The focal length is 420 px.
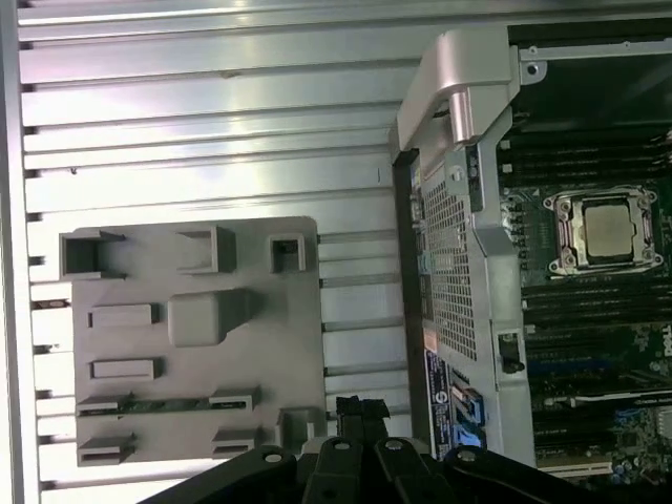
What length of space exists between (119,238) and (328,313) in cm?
19.5

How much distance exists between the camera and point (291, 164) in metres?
0.379

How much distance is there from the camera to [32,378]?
14.46 inches

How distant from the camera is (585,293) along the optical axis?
0.360 m

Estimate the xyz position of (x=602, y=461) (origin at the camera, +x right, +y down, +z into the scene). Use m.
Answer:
(0.225, 0.171, 0.345)

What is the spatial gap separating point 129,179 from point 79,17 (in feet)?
0.527

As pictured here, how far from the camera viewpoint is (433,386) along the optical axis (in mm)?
356

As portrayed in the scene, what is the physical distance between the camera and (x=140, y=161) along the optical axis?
377 millimetres

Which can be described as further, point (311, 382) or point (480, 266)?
point (311, 382)

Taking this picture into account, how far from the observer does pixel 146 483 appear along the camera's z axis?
364 millimetres

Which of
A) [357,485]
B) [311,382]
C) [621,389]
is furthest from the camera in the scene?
[311,382]

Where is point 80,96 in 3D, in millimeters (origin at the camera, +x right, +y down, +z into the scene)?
(-233, -149, 378)

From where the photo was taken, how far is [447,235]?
0.270 m

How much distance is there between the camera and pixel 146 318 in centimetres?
35.3

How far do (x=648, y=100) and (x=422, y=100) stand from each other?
0.637 ft

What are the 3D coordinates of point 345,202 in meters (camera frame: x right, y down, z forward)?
(0.011, -0.051, 0.378)

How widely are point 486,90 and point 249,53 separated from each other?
252 mm

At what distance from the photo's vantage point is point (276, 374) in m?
0.365

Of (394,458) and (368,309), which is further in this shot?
(368,309)

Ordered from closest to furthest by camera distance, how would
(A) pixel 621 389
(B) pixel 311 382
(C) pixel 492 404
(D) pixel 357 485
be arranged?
1. (D) pixel 357 485
2. (C) pixel 492 404
3. (A) pixel 621 389
4. (B) pixel 311 382

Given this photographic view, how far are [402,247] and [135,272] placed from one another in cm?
23.5

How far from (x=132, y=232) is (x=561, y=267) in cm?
37.7
